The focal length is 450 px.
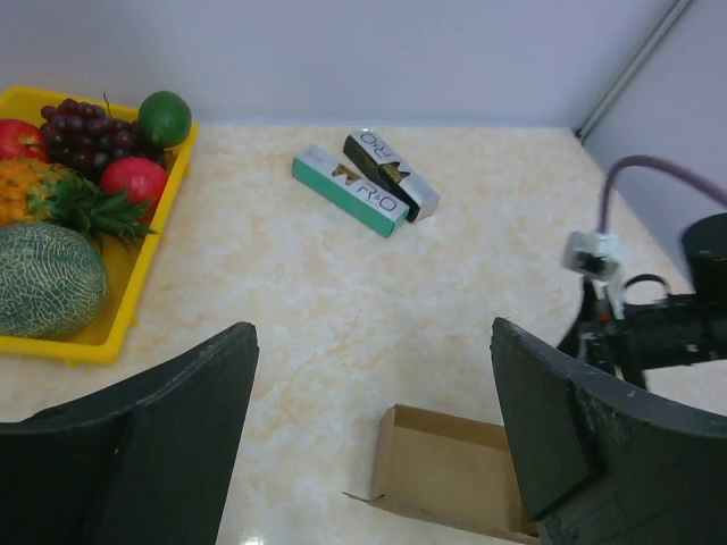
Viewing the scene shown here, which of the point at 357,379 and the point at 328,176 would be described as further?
the point at 328,176

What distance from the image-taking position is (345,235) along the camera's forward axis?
66.7 cm

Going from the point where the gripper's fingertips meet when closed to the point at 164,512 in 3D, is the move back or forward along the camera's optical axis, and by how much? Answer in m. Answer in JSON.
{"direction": "back", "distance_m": 0.065}

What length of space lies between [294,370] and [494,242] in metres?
0.399

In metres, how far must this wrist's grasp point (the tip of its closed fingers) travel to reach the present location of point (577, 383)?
0.073

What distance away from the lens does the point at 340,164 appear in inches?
27.26

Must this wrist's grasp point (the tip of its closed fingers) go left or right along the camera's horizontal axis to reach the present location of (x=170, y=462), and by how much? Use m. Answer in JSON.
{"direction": "left", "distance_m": 0.040}

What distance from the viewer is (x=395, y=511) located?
45.9cm

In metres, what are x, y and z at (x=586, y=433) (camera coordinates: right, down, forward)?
(0.040, 0.029, 0.081)

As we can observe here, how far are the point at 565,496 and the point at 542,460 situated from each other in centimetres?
1.3

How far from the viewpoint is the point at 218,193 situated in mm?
653

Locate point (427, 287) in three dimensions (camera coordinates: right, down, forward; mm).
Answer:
(85, 21, 648)

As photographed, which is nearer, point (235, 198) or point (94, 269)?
point (94, 269)

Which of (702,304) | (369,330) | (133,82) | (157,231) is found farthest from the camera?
(133,82)

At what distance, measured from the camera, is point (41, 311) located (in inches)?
16.02

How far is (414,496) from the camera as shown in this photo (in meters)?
0.478

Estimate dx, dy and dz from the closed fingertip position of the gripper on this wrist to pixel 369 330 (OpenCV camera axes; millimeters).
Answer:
(0, 57, 434)

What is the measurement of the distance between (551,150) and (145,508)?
1.007 m

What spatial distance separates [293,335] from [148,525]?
1.570 ft

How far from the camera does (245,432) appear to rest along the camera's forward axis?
1.563 feet

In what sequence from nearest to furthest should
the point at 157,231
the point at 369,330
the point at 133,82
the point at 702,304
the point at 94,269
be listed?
the point at 702,304, the point at 94,269, the point at 157,231, the point at 369,330, the point at 133,82

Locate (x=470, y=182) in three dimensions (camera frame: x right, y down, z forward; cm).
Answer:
(18.6, -16.7, 81.1)

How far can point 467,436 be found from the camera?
1.707ft

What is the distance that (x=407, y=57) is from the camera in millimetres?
750

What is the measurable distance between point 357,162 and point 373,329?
0.312m

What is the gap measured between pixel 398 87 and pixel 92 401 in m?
0.807
